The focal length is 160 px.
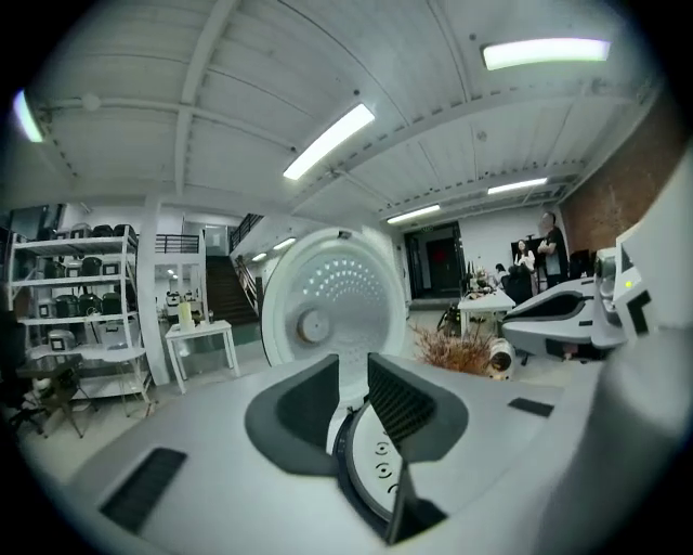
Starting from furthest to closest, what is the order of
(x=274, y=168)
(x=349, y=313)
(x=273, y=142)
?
(x=274, y=168), (x=273, y=142), (x=349, y=313)

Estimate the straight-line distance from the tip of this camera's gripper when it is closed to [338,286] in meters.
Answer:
0.14

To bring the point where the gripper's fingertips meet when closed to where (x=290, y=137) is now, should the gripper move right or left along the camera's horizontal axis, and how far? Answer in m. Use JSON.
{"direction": "left", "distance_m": 0.695}

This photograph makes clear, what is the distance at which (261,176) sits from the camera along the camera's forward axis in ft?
6.71

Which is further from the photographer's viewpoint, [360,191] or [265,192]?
[360,191]

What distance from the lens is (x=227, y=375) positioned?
1753mm

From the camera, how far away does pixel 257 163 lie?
5.767 ft

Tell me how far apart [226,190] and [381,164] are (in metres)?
2.54

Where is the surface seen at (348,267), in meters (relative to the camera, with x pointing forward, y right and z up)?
(0.259, -0.005, 0.013)

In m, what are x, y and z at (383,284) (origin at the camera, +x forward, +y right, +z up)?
(0.308, 0.063, -0.017)

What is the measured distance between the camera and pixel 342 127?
109.8cm

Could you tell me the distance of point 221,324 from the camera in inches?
70.14

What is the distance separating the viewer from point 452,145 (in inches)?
67.11

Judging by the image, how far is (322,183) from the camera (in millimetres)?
2378

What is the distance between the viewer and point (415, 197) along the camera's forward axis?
3.30 meters

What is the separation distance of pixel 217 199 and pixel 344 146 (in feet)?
7.12

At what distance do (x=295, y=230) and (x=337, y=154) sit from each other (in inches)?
117.25

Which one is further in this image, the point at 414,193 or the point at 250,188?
the point at 414,193

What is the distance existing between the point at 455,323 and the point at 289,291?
10.012 feet

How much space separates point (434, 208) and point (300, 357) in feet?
11.51

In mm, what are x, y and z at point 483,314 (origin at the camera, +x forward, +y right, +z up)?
(2833, 2786, -832)

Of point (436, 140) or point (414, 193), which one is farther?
point (414, 193)

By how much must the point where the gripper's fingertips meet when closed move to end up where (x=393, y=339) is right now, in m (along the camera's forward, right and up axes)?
(0.191, 0.075, -0.073)

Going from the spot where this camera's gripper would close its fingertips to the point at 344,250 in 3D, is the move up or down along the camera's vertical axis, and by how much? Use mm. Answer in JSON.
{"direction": "up", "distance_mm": 93}

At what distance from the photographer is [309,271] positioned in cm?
21.3

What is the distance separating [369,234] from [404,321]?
11.460 feet

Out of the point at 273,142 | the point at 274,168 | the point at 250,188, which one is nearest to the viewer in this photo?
the point at 273,142
